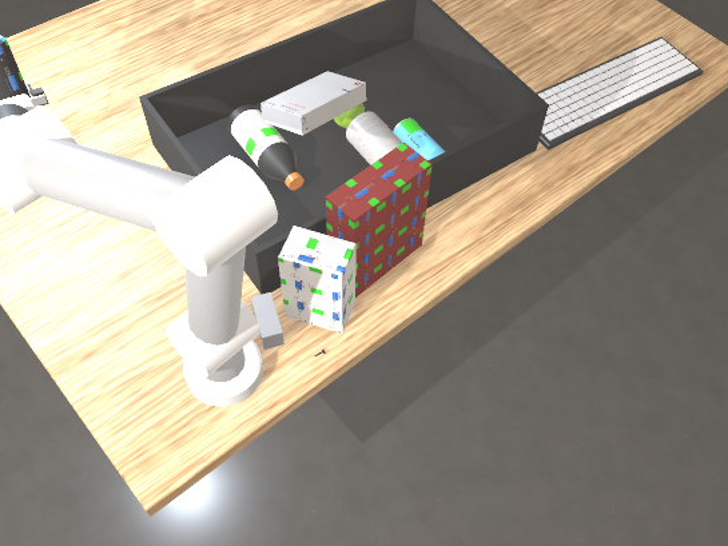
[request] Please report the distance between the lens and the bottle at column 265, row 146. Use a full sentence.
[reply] The bottle at column 265, row 146 appears at a camera distance of 1.39 m.
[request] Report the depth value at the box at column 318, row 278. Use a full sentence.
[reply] The distance from the camera to the box at column 318, row 278 is 1.14 m.
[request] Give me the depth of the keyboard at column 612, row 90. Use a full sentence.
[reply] From the viewpoint of this photo, the keyboard at column 612, row 90 is 1.56 m away.
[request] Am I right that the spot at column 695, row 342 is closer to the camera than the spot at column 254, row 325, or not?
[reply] No
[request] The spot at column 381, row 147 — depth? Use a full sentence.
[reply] From where the picture was taken, the spot at column 381, row 147 is about 1.35 m away.
